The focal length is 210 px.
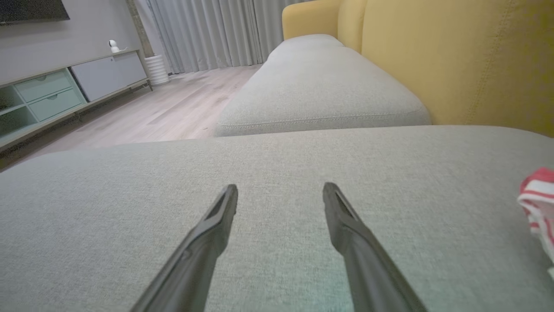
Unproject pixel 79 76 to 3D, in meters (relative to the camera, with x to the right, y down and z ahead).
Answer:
(-1.707, -0.837, 1.768)

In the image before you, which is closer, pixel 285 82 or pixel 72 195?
pixel 72 195

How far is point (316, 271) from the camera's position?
15.4 cm

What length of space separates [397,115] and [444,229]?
38.3cm

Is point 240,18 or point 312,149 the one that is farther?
point 240,18

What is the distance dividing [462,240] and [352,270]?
0.145 meters

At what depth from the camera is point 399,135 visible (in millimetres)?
315

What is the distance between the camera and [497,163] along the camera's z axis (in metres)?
0.233

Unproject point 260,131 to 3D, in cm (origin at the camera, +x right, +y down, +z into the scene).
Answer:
(-4.3, -10.4, 53.0)

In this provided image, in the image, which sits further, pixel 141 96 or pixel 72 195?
pixel 141 96

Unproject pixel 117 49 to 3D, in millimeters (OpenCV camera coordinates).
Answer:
(-1773, -1378, 2296)

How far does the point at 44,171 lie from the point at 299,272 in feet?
1.637

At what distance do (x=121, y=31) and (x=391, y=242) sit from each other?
11.678 feet

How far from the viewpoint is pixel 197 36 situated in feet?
10.312

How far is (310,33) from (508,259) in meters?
2.627

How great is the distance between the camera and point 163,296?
0.057m

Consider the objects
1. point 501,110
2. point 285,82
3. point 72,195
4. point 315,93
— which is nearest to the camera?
point 72,195

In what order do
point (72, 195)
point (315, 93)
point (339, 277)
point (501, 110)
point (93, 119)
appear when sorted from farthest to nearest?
point (93, 119) → point (315, 93) → point (501, 110) → point (72, 195) → point (339, 277)

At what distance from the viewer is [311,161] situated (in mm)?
268

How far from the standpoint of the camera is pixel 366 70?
2.296 feet

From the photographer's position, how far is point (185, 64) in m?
3.387

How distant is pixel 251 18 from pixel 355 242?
11.886 feet

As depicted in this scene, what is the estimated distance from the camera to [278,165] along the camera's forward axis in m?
0.268
